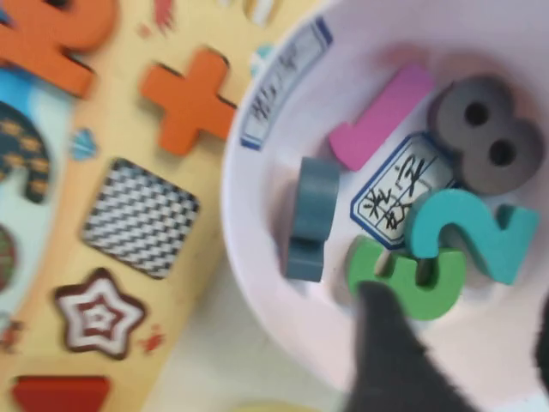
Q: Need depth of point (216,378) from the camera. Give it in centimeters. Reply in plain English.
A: Point (216,378) sits 19.1 centimeters from the camera.
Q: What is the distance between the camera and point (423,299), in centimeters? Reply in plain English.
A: The range from the camera to point (423,299) is 17.8 centimeters.
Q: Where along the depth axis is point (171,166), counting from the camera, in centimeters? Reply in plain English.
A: From the lens, point (171,166) is about 18.5 centimeters away.
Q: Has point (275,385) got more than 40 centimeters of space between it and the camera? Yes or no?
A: no
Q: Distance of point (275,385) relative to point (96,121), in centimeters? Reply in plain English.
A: The distance from point (96,121) to point (275,385) is 11.4 centimeters.
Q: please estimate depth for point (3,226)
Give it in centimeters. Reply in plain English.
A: From the lens, point (3,226) is about 18.8 centimeters away.
